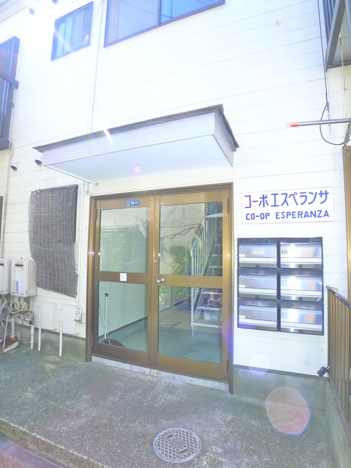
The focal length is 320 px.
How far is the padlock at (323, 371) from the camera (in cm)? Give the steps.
Opposite edges: (329, 366), (319, 376)
Actual span ~ 12.1 cm
Apparent span = sqrt((329 - 319)**2 + (376 - 366)**2) = 14 px
Depth = focal length * actual span / apparent span = 320 * 12.1 / 14 = 276.6 cm
